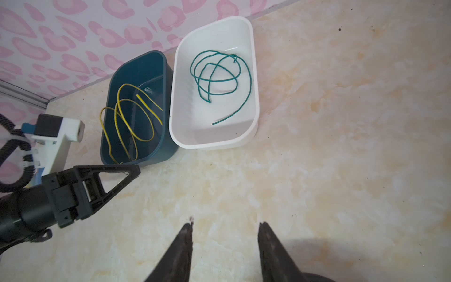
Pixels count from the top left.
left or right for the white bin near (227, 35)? right
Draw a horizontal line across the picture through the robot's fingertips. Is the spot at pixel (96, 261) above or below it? below
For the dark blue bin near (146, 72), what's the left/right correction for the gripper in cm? 20.0 cm left
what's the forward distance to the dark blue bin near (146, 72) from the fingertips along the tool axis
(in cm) 39.0 cm
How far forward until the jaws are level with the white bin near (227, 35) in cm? 33.1 cm
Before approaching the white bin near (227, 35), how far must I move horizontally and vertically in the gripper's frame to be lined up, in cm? 1.2 cm right / 12.5 cm up
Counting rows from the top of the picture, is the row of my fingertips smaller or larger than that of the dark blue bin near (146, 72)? larger
